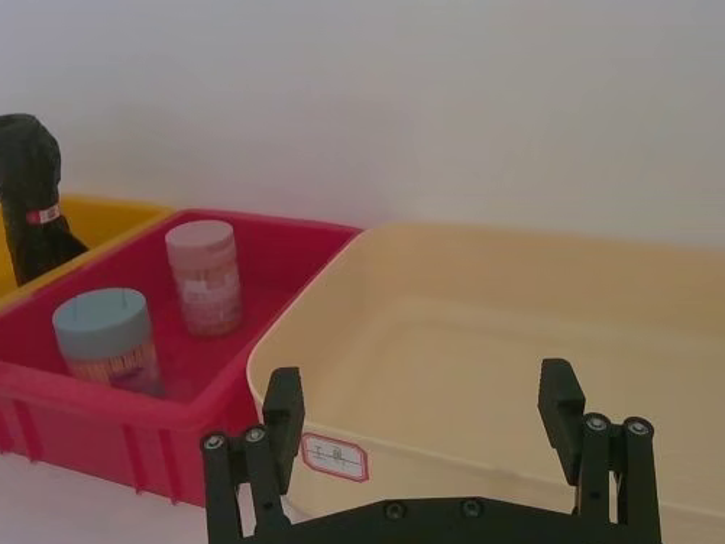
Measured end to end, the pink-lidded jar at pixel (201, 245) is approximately 87 mm.
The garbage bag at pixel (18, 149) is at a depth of 413 mm.
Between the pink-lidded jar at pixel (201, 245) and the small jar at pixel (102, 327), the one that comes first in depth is the small jar.
